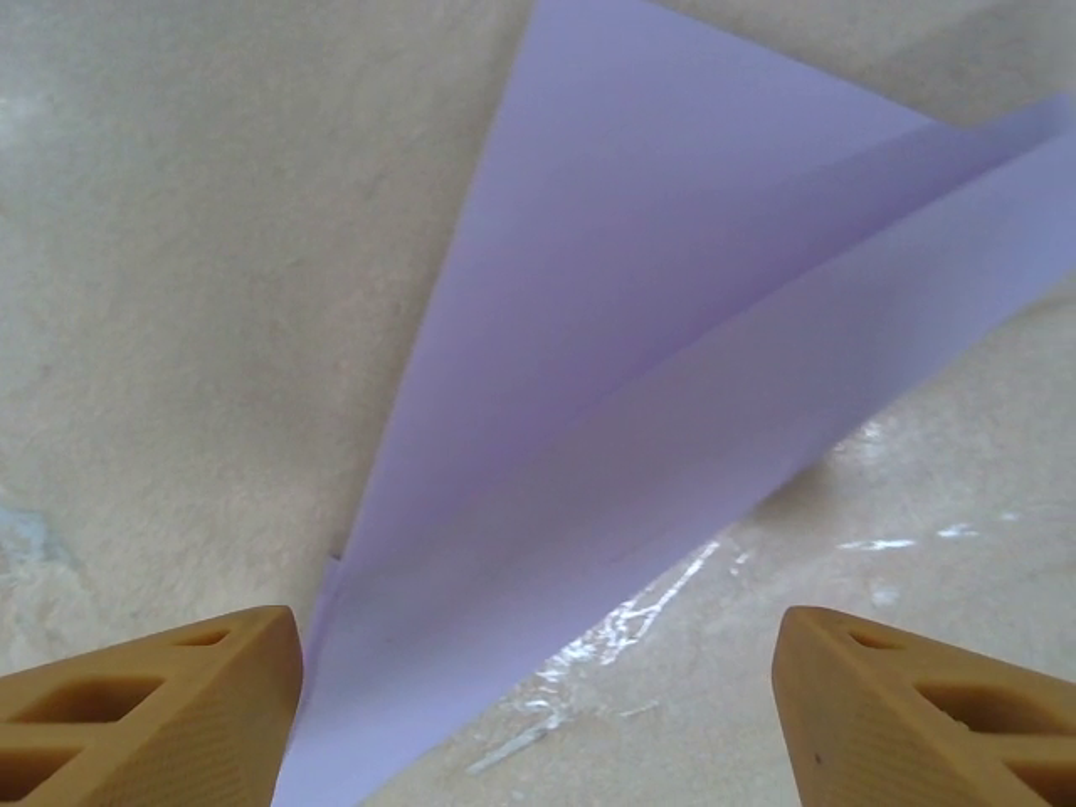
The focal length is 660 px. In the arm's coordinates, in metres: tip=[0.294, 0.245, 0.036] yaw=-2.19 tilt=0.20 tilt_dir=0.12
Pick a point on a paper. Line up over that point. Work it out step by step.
Paper: at (718, 247)
Going straight down, the gripper lands at: (557, 551)
Offset right in the image ≈ 0.024 m
Offset up in the image ≈ 0.053 m
Image right, in the arm's axes = (cos(yaw), sin(yaw)) = (cos(-2.19), sin(-2.19)) = (-0.580, -0.814)
Image up, in the arm's axes = (-sin(yaw), cos(yaw)) = (0.814, -0.580)
Move = offset right × image right + offset up × image up = 0.024 × (-0.580, -0.814) + 0.053 × (0.814, -0.580) = (0.029, -0.050) m
Goal = tip + move = (0.294, 0.245) + (0.029, -0.050) = (0.323, 0.195) m
Length of the move = √(0.029² + (-0.050)²) = 0.058 m
Lined up before moving (within 0.02 m)? 0.058 ≥ 0.02, so no
